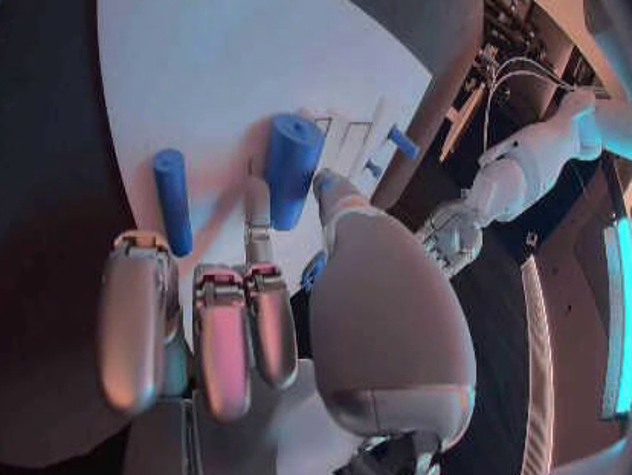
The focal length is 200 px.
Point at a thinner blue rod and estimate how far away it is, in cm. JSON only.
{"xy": [171, 200], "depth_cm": 8.5}
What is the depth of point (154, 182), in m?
0.088
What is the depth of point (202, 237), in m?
0.136
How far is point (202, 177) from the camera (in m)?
0.108
